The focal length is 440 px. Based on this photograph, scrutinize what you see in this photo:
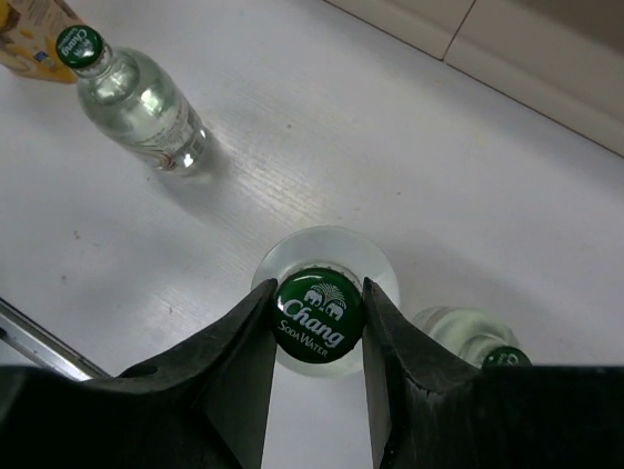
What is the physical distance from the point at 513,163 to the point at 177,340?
0.35 m

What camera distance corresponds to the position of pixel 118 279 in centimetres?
40.8

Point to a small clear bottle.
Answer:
[318, 245]

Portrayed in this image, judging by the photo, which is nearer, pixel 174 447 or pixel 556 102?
pixel 174 447

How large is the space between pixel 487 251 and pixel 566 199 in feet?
0.31

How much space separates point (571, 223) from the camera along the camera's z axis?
1.305ft

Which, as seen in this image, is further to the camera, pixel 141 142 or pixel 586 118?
pixel 586 118

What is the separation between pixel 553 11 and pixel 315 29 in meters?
0.23

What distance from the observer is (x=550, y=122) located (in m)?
0.41

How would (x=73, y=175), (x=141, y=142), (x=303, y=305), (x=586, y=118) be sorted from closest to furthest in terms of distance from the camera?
(x=303, y=305), (x=141, y=142), (x=586, y=118), (x=73, y=175)

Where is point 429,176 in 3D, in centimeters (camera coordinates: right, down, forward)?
(11.2, -5.5, 41.0)

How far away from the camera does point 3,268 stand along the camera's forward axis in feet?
1.36

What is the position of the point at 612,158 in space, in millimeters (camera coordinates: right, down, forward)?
(292, -74, 405)

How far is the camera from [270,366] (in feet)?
0.26

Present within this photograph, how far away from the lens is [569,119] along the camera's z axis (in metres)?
0.40

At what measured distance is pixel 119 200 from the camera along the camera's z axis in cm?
42.0

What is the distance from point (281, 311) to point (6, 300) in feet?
1.32

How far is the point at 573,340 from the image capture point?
38.2 cm
